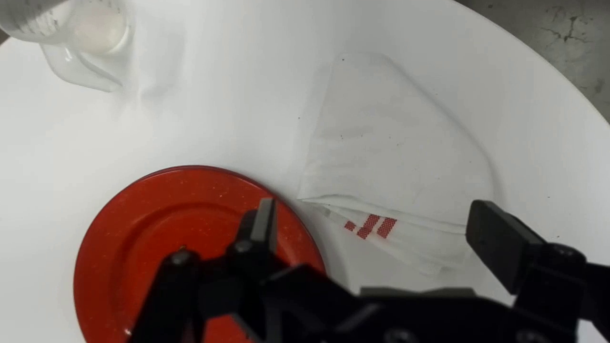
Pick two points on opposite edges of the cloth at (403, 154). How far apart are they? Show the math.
Physical size ≈ 15.3 cm
Edges: (356, 232), (436, 102)
Size in pixels = √((436 - 356)² + (232 - 102)²) = 153 px
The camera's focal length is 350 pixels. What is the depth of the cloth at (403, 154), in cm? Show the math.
Distance = focal length × physical size / size in pixels = 350 × 15.3 / 153 = 35.0 cm
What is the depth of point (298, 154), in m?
0.362
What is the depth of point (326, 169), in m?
0.360
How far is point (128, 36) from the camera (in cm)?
36.7
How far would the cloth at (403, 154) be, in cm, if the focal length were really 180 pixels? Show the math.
Distance = focal length × physical size / size in pixels = 180 × 15.3 / 153 = 18.0 cm
